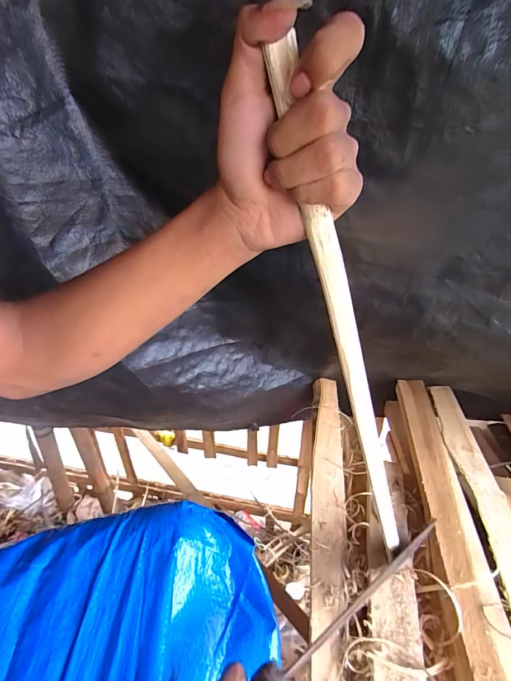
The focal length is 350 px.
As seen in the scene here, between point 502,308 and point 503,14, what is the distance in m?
0.255

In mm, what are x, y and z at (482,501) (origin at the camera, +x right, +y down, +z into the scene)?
(300, 213, 461)

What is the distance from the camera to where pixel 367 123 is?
12.35 inches

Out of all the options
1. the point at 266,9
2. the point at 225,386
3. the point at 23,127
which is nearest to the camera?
the point at 266,9

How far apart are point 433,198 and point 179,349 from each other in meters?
0.410

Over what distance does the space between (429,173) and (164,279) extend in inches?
10.28

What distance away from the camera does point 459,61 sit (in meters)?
0.271

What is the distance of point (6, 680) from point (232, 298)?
1.509 ft

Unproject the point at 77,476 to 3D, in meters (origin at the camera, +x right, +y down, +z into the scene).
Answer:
(-0.576, 0.438, 1.126)

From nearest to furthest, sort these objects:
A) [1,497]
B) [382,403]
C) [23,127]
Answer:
1. [23,127]
2. [382,403]
3. [1,497]

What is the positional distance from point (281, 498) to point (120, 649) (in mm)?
856

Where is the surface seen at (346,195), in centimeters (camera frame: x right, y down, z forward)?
(5.3, -8.4, 20.3)

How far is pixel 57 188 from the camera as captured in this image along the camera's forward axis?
1.312 feet

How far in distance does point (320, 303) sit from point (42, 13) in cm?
42.6

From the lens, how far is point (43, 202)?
392 mm

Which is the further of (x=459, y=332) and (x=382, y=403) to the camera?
(x=382, y=403)

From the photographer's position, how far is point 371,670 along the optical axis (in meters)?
0.343

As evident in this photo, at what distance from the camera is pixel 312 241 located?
0.746 feet

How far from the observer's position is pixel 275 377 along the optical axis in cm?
68.6

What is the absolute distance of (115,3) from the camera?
12.76 inches

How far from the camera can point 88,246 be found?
1.463 feet

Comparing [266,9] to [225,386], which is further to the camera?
[225,386]

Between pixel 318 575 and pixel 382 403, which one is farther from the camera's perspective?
pixel 382 403
